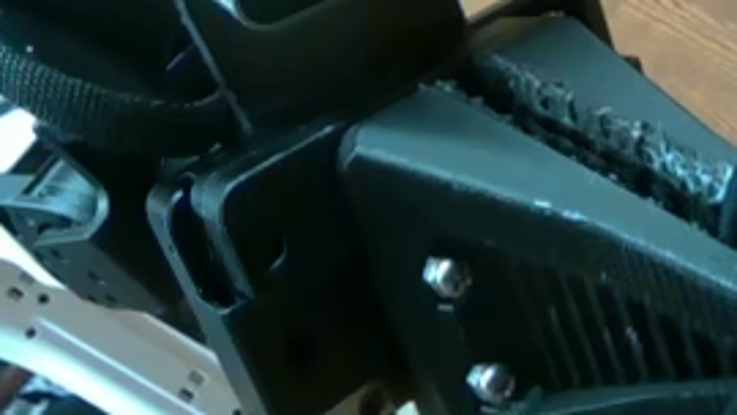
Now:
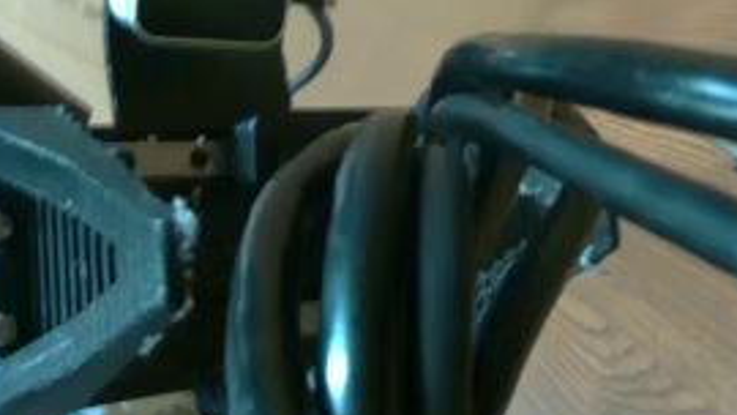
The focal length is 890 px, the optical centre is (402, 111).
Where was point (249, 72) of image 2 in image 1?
moved
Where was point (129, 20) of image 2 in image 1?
moved
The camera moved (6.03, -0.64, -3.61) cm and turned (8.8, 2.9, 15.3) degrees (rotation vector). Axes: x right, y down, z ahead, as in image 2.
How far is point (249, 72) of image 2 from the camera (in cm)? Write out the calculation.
Same point in image 1: it moved, so can't triangulate
Estimated depth ≈ 24.1 cm
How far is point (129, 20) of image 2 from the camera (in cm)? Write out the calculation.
Same point in image 1: it moved, so can't triangulate
Estimated depth ≈ 22.2 cm
